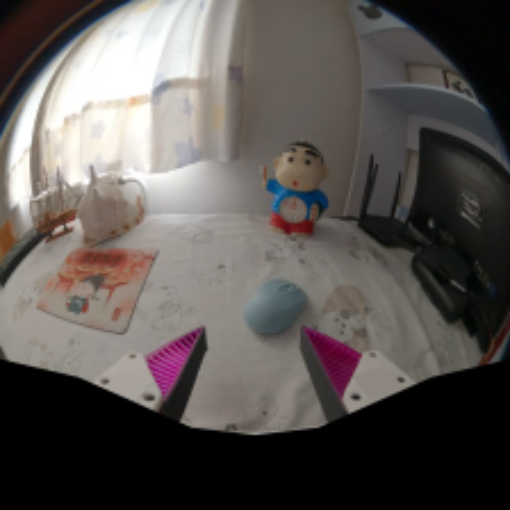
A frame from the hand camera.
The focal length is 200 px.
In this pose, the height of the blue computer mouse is 2 inches.
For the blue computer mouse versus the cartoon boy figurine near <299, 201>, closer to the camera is the blue computer mouse.
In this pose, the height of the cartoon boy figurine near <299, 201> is 8 inches.
